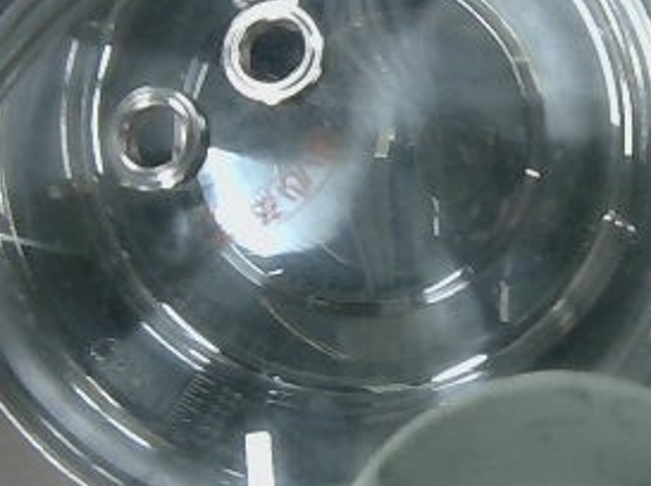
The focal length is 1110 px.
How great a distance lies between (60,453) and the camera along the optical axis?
324 millimetres

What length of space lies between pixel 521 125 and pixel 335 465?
11.9cm

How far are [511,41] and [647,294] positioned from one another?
3.43 inches

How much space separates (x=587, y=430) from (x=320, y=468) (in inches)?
7.63

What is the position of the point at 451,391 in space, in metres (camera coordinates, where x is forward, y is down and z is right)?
(0.354, 0.047, 0.040)

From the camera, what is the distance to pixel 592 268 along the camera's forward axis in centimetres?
33.5

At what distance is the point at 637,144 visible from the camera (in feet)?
1.03

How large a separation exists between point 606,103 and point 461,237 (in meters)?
0.07

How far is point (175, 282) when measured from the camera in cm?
35.5

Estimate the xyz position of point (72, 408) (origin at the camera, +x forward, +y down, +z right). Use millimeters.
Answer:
(318, 45, -68)

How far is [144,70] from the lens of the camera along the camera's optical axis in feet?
1.06

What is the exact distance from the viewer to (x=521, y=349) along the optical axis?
361 millimetres

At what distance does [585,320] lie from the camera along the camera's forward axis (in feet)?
1.11

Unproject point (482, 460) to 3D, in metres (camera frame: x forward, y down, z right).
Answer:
(0.155, 0.030, 0.022)

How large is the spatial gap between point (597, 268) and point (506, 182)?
0.04 metres

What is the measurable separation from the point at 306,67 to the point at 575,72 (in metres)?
0.08

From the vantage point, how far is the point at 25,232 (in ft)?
1.02

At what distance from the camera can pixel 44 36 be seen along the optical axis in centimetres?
19.6
